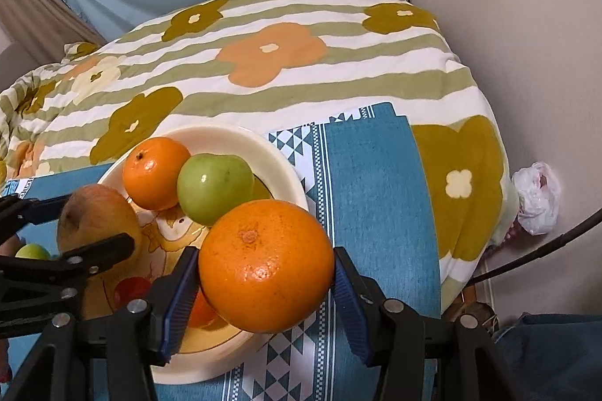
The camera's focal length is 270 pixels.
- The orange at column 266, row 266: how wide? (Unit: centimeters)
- 5.5 centimetres
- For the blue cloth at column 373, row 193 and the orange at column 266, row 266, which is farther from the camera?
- The blue cloth
